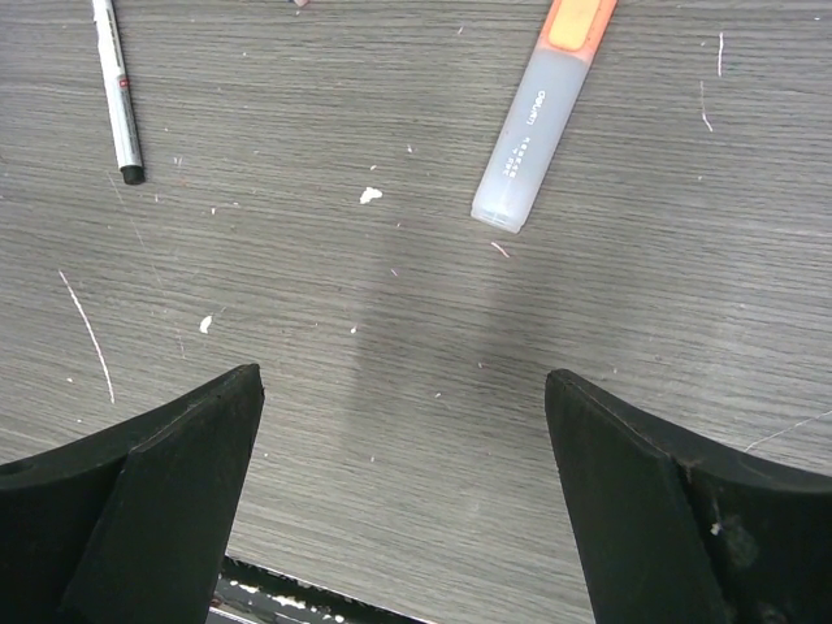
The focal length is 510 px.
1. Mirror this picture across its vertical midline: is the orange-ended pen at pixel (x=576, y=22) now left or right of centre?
Left.
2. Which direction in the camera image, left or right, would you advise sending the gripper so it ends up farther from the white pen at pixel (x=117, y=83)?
Right.
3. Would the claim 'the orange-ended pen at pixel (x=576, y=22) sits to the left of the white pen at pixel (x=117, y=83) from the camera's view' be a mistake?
Yes.
